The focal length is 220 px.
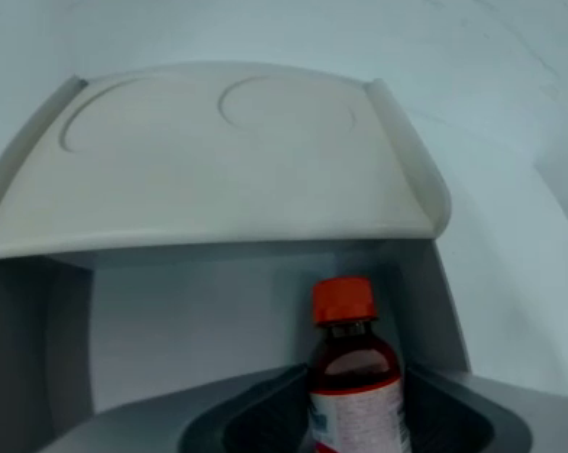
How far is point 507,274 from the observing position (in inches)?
5.31

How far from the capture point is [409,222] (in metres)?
0.077

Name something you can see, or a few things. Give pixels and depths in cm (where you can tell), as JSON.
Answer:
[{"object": "box", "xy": [135, 327]}, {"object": "small bottle", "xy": [362, 436], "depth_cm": 5.8}]

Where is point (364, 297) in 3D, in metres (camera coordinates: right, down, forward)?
(0.034, 0.031, 0.087)

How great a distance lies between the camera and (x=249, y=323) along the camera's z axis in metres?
0.114

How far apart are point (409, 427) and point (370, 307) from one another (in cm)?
6.0

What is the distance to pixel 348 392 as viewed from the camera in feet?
0.219

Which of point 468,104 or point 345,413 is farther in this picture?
point 468,104

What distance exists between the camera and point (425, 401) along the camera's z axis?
53mm

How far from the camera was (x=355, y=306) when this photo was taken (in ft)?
0.282

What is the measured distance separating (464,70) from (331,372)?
0.392 meters

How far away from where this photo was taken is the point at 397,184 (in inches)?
3.44

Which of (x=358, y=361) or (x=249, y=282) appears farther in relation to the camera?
(x=249, y=282)

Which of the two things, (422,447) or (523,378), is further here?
(523,378)

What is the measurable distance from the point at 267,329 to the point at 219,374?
0.035m

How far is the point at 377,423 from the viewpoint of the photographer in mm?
59

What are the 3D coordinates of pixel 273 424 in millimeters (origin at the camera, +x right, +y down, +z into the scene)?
(-9, 68, 60)
